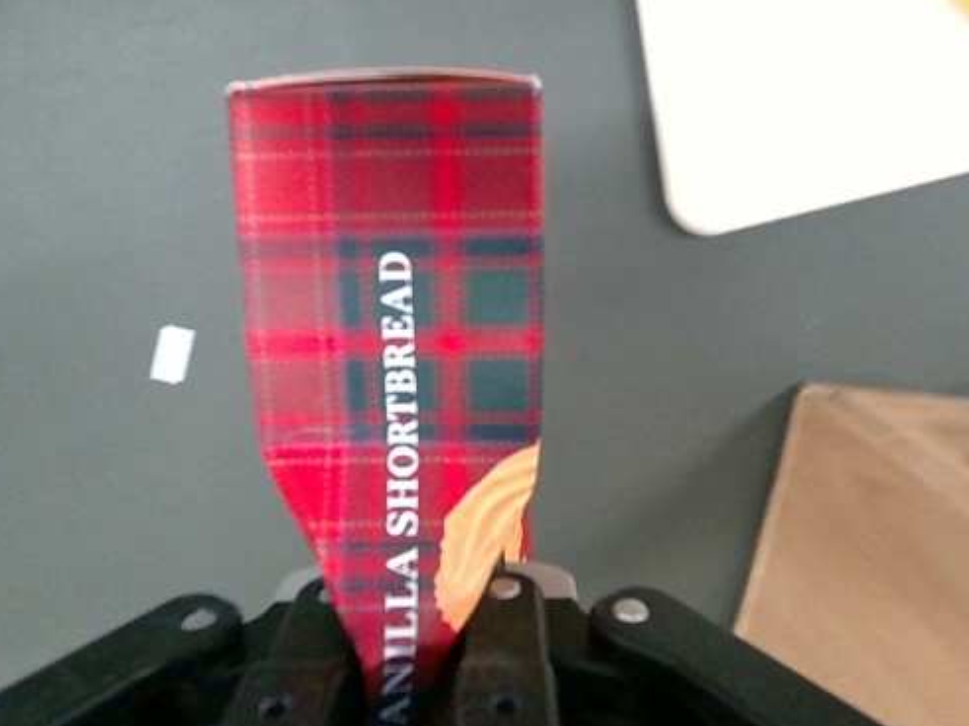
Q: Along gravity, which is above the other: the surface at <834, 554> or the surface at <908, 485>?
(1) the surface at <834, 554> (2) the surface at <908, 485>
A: (2) the surface at <908, 485>
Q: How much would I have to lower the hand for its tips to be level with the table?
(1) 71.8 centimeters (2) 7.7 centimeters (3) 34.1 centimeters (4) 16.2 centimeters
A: (3) 34.1 centimeters
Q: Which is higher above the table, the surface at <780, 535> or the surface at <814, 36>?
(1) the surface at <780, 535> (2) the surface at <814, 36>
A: (1) the surface at <780, 535>
